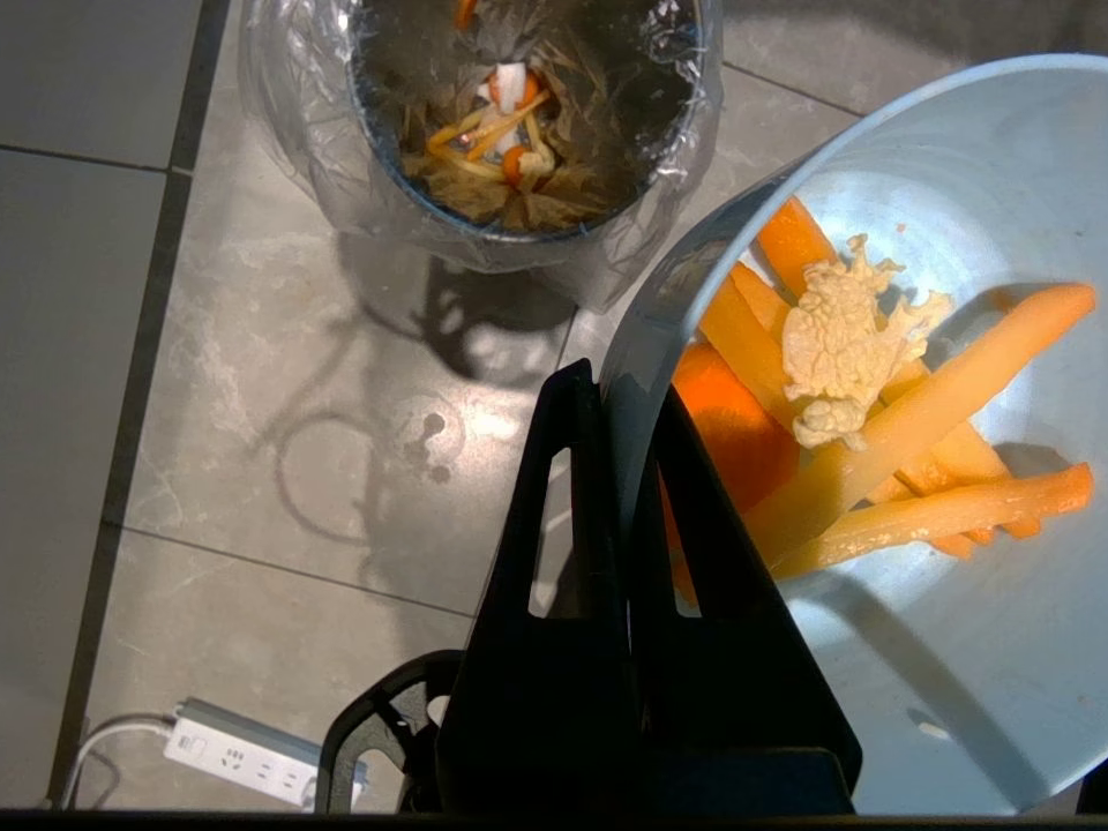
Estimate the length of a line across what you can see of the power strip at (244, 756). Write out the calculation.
Physical span ≈ 6.4 cm
Edges: (235, 781), (257, 723)
Span in the image = √((257 - 235)² + (781 - 723)²) = 62 px
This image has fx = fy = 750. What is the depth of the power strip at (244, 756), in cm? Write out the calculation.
Depth = focal length × physical span / span in the image = 750 × 6.4 / 62 = 77.4 cm
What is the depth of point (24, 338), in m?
0.45
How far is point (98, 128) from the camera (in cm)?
45.8
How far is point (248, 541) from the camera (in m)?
0.76
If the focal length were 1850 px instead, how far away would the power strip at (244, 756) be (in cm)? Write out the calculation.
Depth = focal length × physical span / span in the image = 1850 × 6.4 / 62 = 191.0 cm
